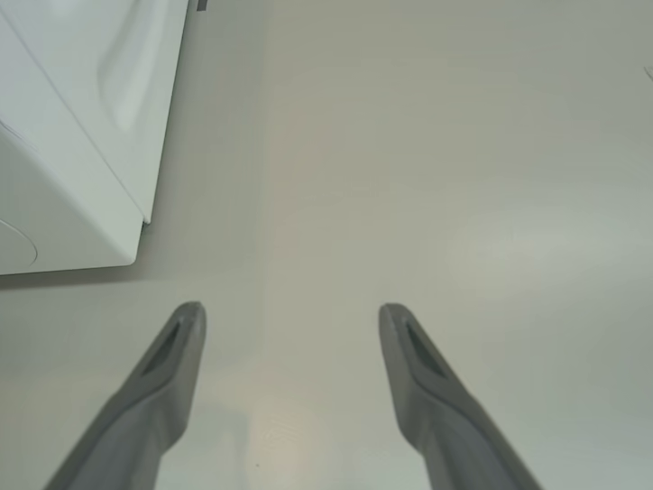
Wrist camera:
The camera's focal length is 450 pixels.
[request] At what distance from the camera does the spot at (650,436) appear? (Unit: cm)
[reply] 26.3
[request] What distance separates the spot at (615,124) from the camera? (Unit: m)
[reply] 0.423
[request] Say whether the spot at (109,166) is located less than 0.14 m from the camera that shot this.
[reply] No.
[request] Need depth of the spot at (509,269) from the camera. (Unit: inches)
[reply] 13.3
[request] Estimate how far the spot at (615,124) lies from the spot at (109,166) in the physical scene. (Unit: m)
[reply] 0.415
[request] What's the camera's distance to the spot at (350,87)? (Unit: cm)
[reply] 47.5
